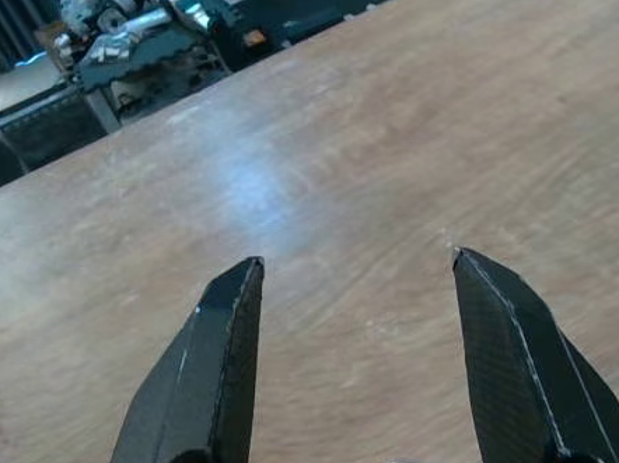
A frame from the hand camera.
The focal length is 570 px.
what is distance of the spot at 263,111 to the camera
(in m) about 0.43 m
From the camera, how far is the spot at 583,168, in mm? about 258 mm
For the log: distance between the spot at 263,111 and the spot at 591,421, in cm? about 39 cm
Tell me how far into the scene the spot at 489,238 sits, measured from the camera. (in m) about 0.24 m
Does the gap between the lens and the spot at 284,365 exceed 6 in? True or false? true
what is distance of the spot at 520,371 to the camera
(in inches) about 3 in
